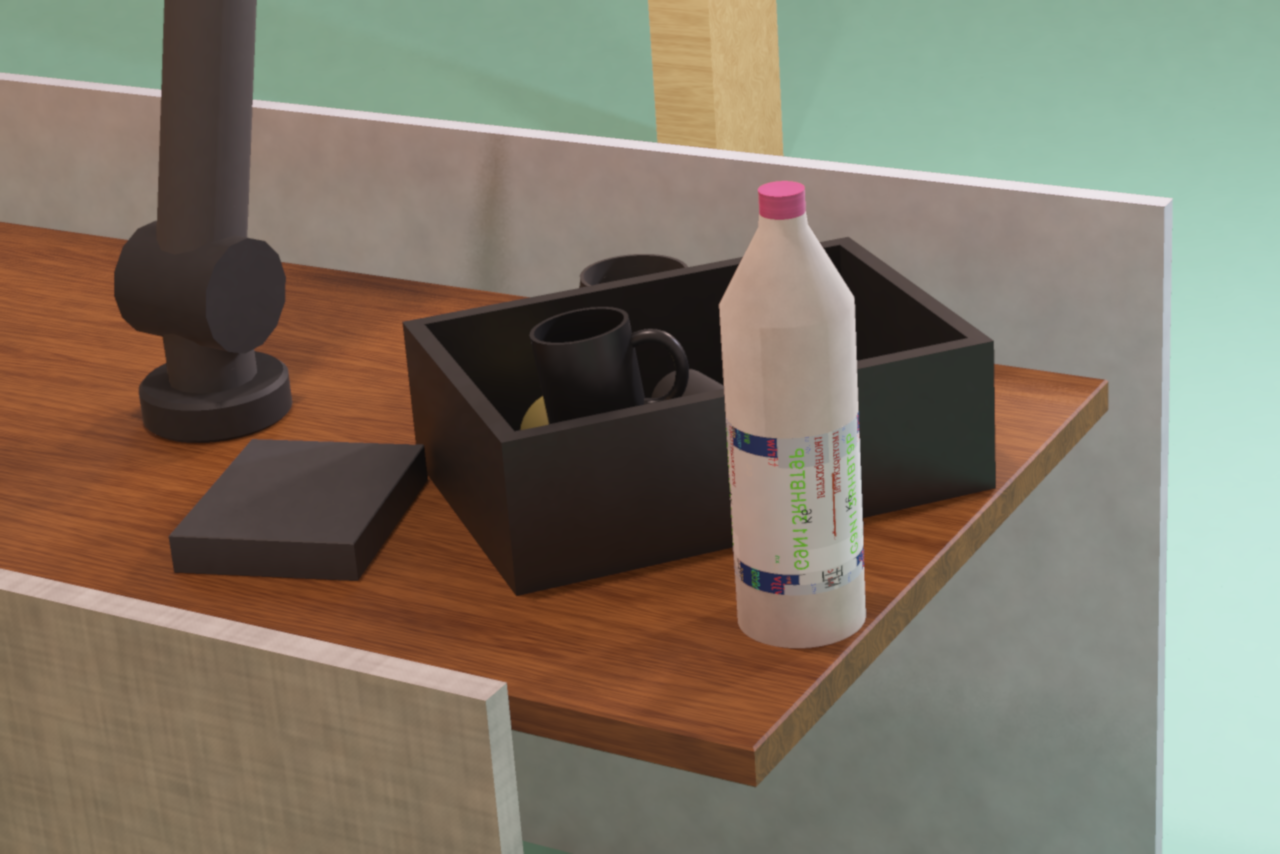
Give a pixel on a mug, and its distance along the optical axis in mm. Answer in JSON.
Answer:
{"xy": [596, 363], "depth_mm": 1882}

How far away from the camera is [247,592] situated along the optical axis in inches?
75.10

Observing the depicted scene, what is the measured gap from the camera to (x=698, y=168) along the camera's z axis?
240.4cm

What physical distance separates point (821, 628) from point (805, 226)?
0.276 metres

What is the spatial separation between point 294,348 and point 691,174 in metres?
0.395

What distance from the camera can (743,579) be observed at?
178.1 cm

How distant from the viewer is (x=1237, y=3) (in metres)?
5.720

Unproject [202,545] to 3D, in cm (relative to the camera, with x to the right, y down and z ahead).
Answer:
(-32.0, 8.7, 192.9)

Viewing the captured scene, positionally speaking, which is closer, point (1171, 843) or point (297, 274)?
point (297, 274)

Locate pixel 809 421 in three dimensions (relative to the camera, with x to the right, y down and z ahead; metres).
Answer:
(0.110, -0.004, 1.710)

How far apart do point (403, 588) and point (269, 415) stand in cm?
33.4

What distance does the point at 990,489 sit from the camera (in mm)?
1982

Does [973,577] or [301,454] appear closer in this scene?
[301,454]

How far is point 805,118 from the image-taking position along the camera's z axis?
5165 mm

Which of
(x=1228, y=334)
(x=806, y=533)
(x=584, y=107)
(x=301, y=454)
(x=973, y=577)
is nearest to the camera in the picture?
(x=806, y=533)

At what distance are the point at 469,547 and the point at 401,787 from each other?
0.563 m

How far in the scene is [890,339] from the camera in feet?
6.837

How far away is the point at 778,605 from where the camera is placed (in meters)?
1.767
